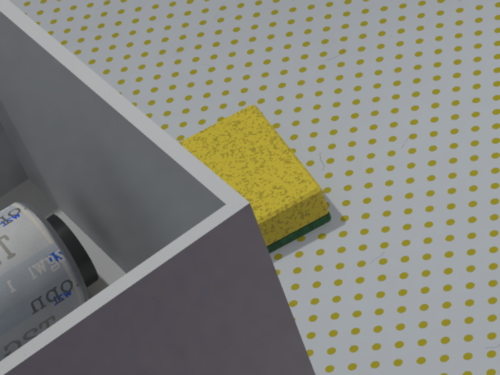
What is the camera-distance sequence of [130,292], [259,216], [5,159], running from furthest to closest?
1. [5,159]
2. [259,216]
3. [130,292]

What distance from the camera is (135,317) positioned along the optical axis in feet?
2.887

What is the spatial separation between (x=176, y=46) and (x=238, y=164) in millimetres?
186

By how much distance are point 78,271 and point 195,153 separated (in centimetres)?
20.7

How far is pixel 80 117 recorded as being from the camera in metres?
1.045

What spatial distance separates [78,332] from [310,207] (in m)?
0.331

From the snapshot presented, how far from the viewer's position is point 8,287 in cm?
101.3

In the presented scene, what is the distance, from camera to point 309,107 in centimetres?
126.7

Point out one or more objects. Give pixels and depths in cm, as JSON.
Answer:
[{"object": "sponge", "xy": [262, 175], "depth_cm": 118.5}]

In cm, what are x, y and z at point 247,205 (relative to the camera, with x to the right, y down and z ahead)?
(-0.1, 0.9, 88.7)

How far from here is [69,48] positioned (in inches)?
54.67

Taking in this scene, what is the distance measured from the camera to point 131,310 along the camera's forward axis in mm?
876

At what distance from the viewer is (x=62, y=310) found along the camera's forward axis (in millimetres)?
1034

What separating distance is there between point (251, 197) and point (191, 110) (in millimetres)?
145

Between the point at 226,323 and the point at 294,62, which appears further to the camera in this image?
the point at 294,62

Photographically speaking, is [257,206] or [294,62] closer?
[257,206]

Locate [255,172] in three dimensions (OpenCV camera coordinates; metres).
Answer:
(0.003, -0.010, 1.189)

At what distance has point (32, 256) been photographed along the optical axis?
1.020 metres
